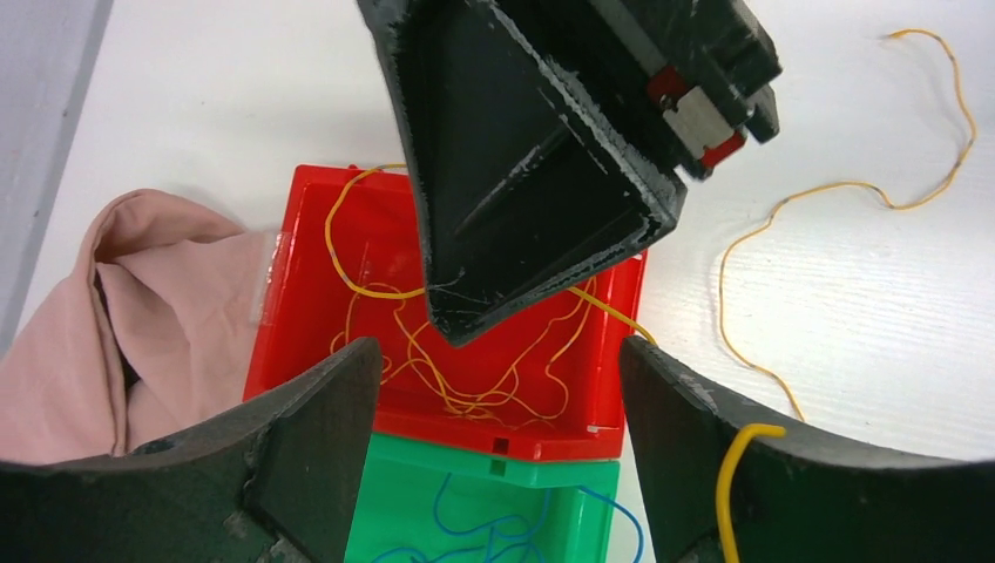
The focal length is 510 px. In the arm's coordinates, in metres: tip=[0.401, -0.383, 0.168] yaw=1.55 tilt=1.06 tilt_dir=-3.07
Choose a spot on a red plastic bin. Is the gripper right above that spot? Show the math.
Red plastic bin: pixel (374, 229)
Spot straight below the gripper: (544, 358)
Offset right in the image ≈ -0.098 m
Offset up in the image ≈ 0.076 m
Image right, in the arm's axes = (cos(yaw), sin(yaw)) = (cos(1.55), sin(1.55)) = (0.021, 1.000)
Image up, in the arm's axes = (-sin(yaw), cos(yaw)) = (-1.000, 0.021)
Move = offset right × image right + offset up × image up = -0.098 × (0.021, 1.000) + 0.076 × (-1.000, 0.021) = (-0.078, -0.096) m
New position = tip + move = (0.401, -0.383) + (-0.078, -0.096) = (0.323, -0.479) m
Distance to move = √((-0.078)² + (-0.096)²) = 0.124 m
Lined up (within 0.02 m)? 0.124 ≥ 0.02, so no
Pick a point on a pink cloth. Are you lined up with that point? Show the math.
Pink cloth: pixel (174, 260)
Spot straight below the gripper: (544, 358)
Offset right in the image ≈ -0.199 m
Offset up in the image ≈ 0.054 m
Image right, in the arm's axes = (cos(yaw), sin(yaw)) = (cos(1.55), sin(1.55)) = (0.021, 1.000)
Image up, in the arm's axes = (-sin(yaw), cos(yaw)) = (-1.000, 0.021)
Move = offset right × image right + offset up × image up = -0.199 × (0.021, 1.000) + 0.054 × (-1.000, 0.021) = (-0.058, -0.198) m
New position = tip + move = (0.401, -0.383) + (-0.058, -0.198) = (0.343, -0.581) m
Distance to move = √((-0.058)² + (-0.198)²) = 0.206 m
Lined up (within 0.02 m)? 0.206 ≥ 0.02, so no
